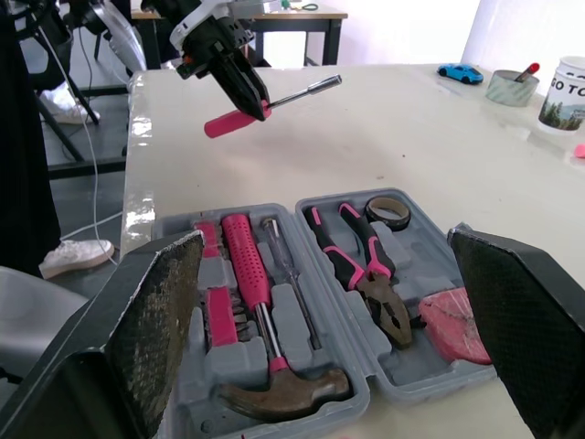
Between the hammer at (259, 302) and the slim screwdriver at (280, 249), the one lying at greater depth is the slim screwdriver.
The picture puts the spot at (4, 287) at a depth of 360 mm.
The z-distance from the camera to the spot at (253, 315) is 251 mm.
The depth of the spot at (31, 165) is 857 mm.
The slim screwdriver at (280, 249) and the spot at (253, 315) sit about 65 mm from each other.
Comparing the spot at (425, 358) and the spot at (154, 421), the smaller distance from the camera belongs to the spot at (154, 421).
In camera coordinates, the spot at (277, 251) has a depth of 296 mm.
